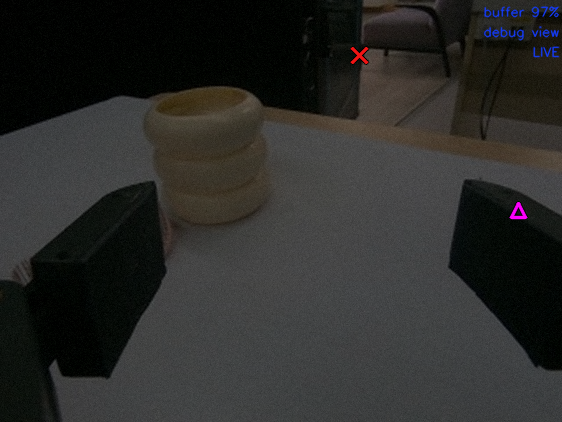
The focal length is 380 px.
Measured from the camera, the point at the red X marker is 217.3 centimetres away.
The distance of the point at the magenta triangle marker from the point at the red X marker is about 230.4 centimetres.
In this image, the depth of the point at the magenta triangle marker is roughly 8.3 centimetres.
